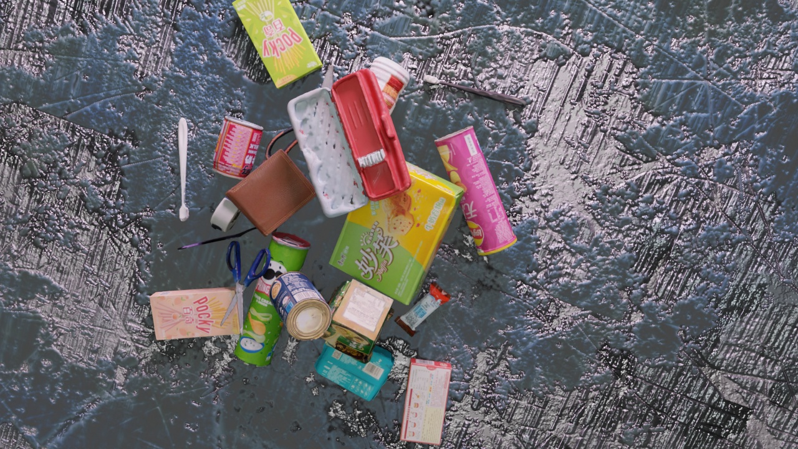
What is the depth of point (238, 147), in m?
0.936
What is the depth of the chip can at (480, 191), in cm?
97.3
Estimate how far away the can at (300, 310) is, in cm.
93.4
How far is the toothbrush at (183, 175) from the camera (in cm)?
100.5
